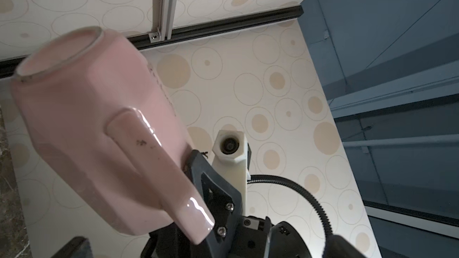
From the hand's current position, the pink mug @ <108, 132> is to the left.
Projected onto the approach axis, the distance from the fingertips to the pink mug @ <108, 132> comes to 0.04 metres.
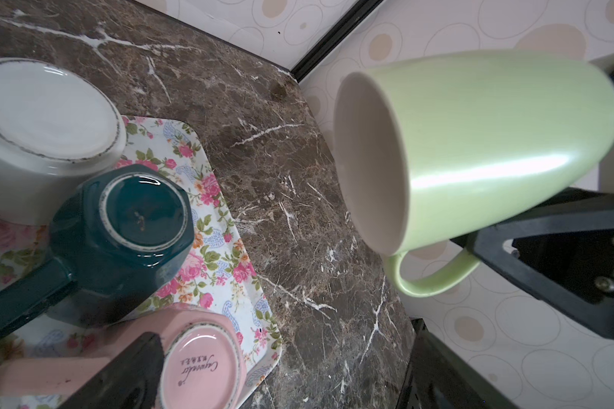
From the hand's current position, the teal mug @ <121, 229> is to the left.
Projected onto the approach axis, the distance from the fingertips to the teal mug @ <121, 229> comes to 0.05 metres.
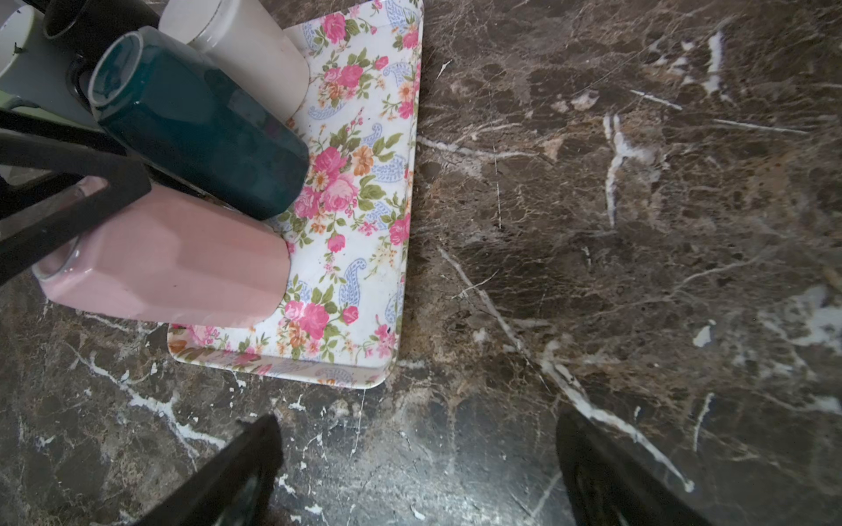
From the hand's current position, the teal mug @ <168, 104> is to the left.
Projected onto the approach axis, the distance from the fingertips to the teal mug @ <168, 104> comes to 0.12 metres.
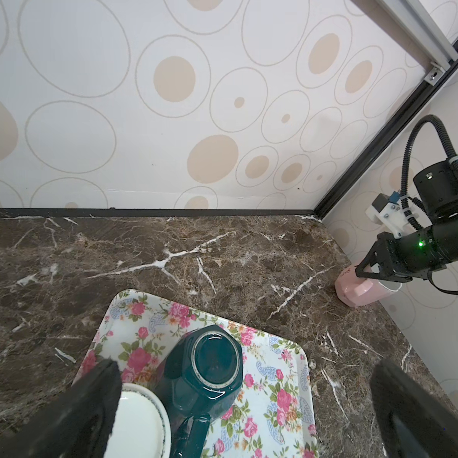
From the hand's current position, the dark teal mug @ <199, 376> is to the left.
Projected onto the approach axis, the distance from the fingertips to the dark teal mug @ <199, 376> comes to 0.08 metres.
